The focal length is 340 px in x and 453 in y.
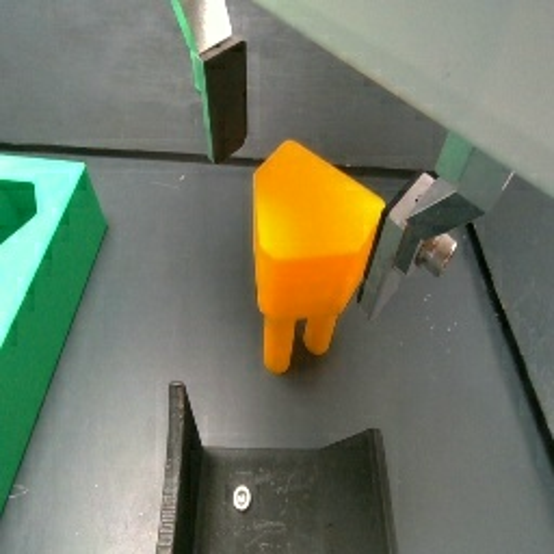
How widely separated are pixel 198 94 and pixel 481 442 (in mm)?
313

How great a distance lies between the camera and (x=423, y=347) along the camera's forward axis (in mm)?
249

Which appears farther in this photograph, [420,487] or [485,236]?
[485,236]

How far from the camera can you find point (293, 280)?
16.4cm

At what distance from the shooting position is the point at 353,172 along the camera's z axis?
33.6 centimetres

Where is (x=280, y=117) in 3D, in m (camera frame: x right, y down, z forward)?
(0.009, -0.116, 0.325)

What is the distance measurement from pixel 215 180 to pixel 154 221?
6.5 centimetres

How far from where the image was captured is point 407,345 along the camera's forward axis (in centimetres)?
25.0

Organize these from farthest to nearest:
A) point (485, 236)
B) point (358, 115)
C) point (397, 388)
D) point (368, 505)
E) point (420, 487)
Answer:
point (358, 115) > point (485, 236) > point (397, 388) > point (420, 487) > point (368, 505)

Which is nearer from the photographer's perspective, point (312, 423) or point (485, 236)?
point (312, 423)

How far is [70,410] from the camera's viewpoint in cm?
21.7

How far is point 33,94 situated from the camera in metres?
0.320

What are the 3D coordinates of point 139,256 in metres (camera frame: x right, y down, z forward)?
(-0.108, -0.014, 0.278)

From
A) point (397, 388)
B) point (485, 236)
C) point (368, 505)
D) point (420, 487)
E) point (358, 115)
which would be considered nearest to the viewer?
point (368, 505)

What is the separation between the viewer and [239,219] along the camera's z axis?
302 mm

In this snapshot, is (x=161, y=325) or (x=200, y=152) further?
(x=200, y=152)

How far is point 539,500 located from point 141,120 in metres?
0.379

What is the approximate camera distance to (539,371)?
226mm

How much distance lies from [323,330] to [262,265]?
0.248 ft

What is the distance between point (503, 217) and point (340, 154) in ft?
0.477

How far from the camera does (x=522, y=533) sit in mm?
195

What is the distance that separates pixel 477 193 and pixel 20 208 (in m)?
0.300

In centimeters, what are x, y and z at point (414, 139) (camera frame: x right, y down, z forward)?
(14.0, -10.2, 32.7)
